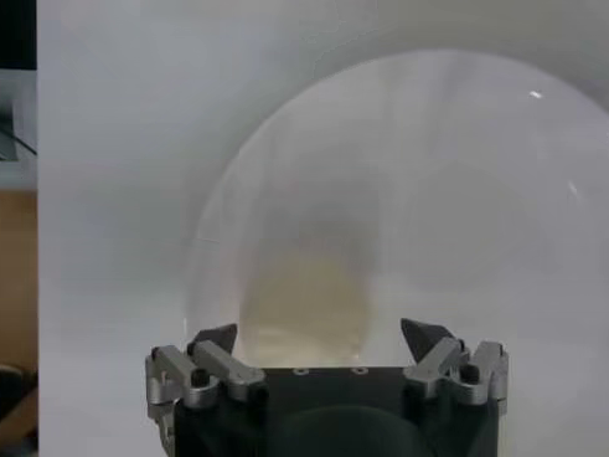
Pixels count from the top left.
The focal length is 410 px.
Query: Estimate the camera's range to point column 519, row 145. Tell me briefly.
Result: Approximately 25.6 centimeters.
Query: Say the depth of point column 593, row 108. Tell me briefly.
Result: It's 24.3 centimeters away.
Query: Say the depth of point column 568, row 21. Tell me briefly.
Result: Estimated at 26.6 centimeters.
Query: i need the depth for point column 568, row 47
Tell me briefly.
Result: That's 26.6 centimeters.
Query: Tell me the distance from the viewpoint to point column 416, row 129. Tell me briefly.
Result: Estimated at 25.2 centimeters.
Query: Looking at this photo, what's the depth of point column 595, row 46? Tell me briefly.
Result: Estimated at 26.6 centimeters.
